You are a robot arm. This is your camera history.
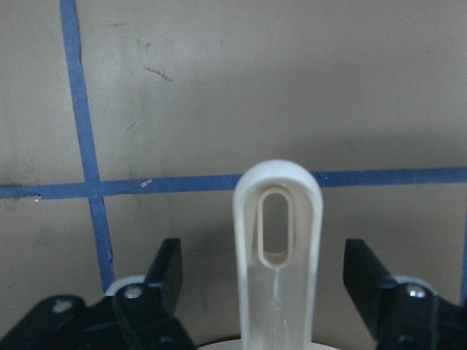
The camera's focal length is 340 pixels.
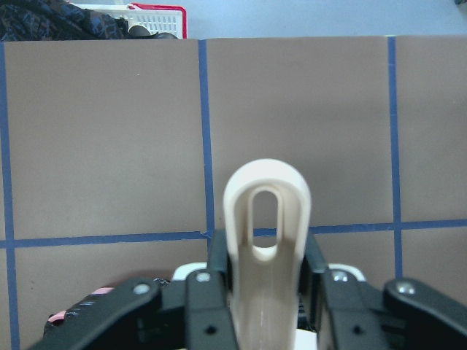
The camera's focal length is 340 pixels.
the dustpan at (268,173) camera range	0.12 m
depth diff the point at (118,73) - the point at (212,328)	0.32 m
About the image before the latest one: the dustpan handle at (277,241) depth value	0.22 m
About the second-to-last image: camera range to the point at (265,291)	0.20 m
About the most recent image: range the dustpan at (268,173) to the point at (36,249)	0.40 m
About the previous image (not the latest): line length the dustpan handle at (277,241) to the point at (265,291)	0.03 m
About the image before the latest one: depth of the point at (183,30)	0.20 m
